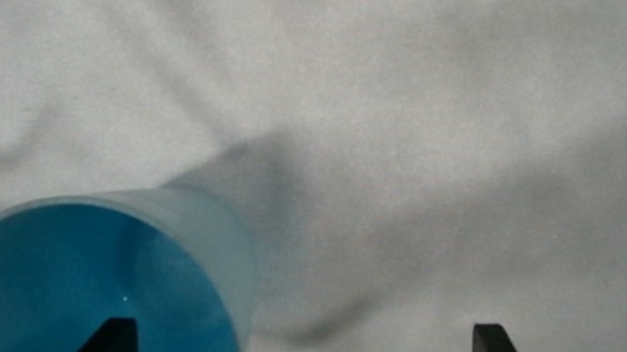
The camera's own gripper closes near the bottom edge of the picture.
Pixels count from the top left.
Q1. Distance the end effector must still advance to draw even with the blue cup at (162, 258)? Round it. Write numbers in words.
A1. Five centimetres.

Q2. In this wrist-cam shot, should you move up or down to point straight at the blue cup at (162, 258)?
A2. Up.

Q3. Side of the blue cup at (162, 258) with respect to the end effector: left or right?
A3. Left.

